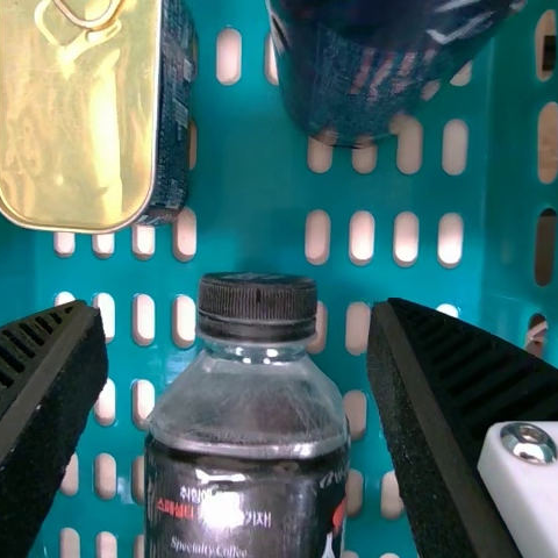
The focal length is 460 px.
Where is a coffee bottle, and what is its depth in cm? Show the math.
Position in the image: (245, 401)
Edges: (150, 415), (344, 415)
Size in the image = 344 - 150 = 194 px
Real size ≈ 6.1 cm
Distance = focal length × real size / size in the image = 460 × 6.1 / 194 = 14.5 cm
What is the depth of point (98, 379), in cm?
11.5
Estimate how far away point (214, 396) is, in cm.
13.4
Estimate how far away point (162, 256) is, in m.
0.194
